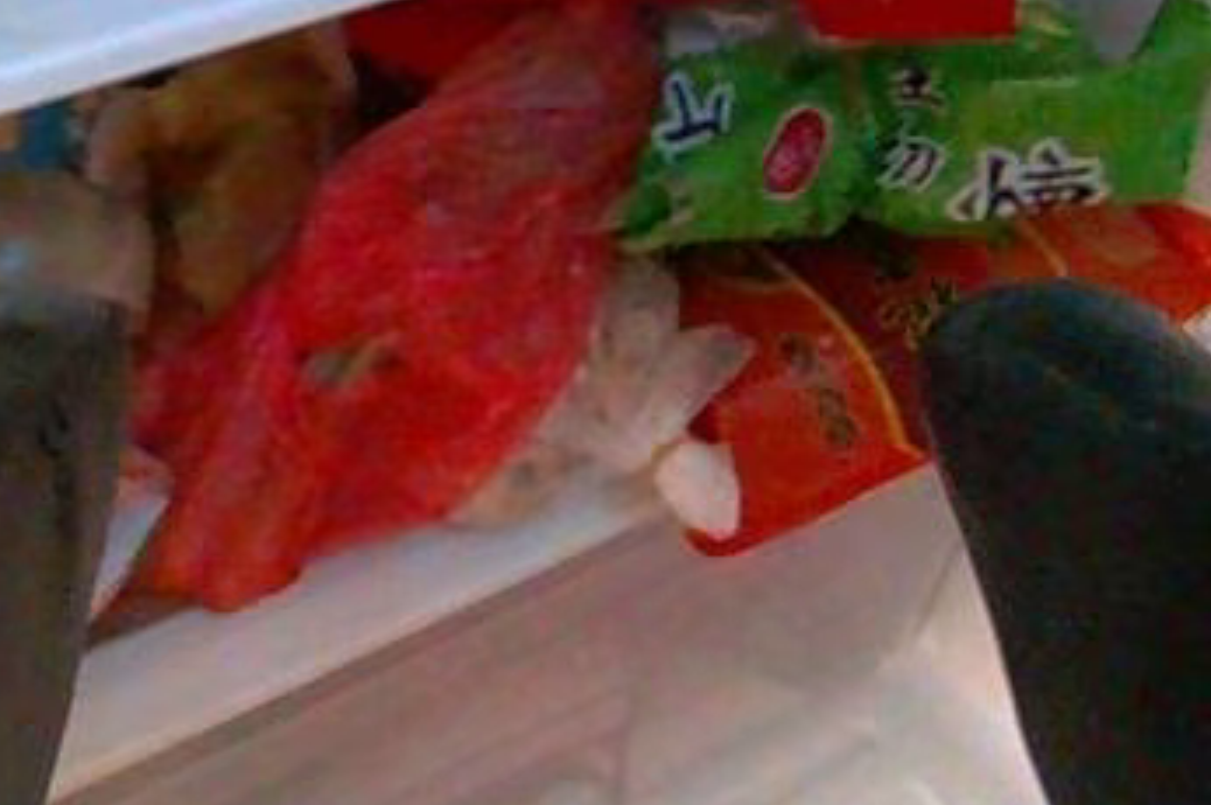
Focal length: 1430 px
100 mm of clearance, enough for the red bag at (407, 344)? Yep.
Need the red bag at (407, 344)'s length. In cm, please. Looks like 17.5 cm.
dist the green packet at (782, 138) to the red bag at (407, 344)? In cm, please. I'd say 10.5 cm.
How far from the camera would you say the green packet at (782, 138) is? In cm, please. Roughly 35.0 cm from the viewpoint.
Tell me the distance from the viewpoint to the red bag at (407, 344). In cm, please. That's 33.5 cm.
